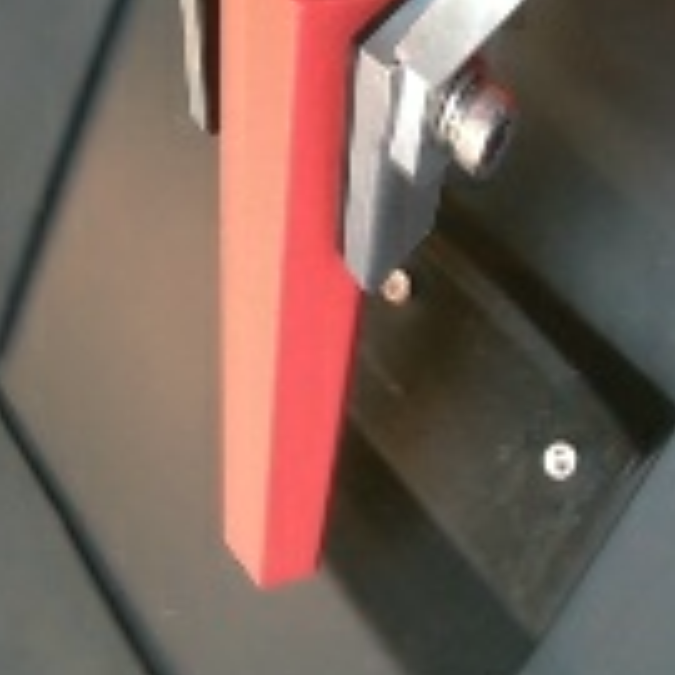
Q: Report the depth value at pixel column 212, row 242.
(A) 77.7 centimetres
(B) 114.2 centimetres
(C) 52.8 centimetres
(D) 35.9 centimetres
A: (D)
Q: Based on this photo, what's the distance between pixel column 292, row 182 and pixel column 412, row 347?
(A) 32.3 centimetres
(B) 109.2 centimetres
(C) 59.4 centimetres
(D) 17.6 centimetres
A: (D)
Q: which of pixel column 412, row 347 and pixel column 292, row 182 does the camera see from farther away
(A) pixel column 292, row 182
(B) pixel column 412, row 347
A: (B)
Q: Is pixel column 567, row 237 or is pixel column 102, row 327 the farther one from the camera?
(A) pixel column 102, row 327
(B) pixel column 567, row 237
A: (A)
